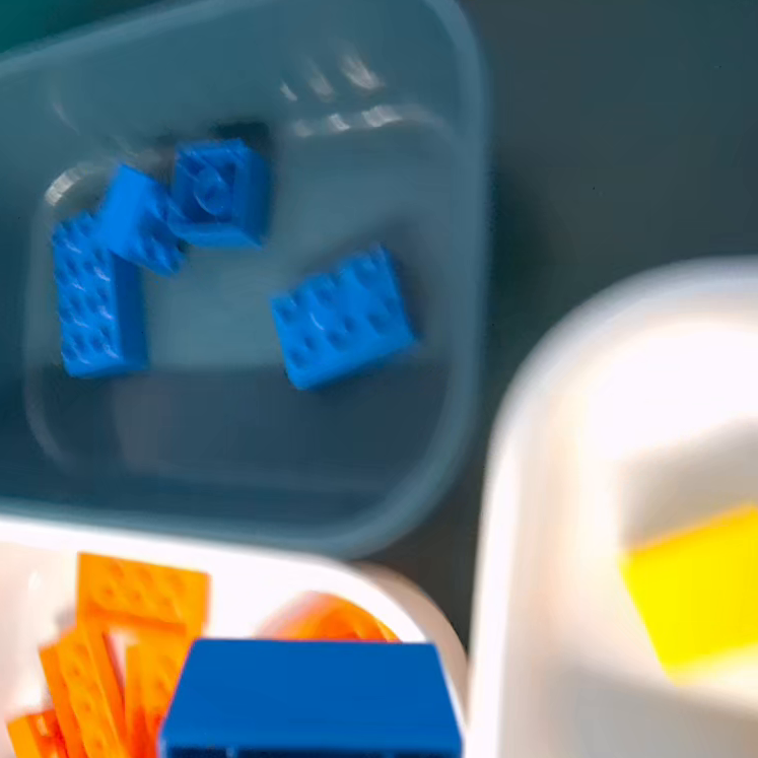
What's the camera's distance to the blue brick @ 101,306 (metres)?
0.291 metres

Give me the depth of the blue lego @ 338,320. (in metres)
0.242 metres

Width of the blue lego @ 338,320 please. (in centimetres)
4.6 centimetres

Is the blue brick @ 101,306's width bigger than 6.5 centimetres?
no

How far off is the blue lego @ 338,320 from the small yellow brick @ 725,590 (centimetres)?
14.1 centimetres

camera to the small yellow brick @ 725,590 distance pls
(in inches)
7.2 inches

